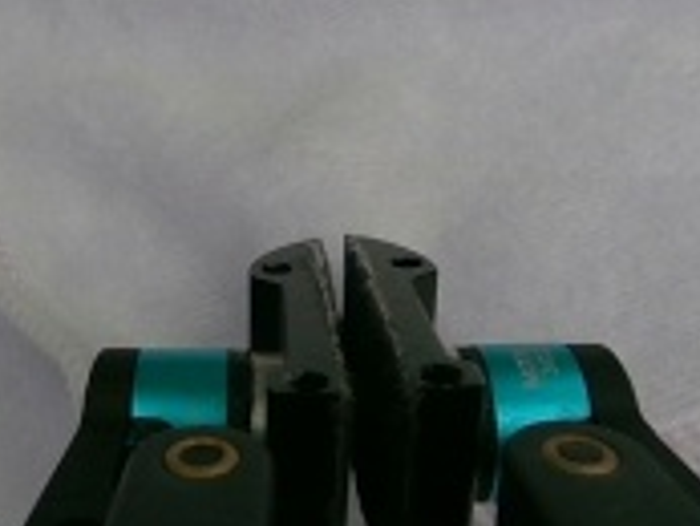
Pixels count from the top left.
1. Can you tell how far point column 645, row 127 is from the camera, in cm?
about 14.2 cm
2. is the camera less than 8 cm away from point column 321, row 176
no
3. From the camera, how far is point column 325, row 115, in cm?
about 14.1 cm
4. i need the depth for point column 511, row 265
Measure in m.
about 0.129 m
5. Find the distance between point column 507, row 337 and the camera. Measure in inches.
about 4.8 in
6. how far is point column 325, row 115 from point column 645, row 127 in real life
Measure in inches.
about 1.9 in
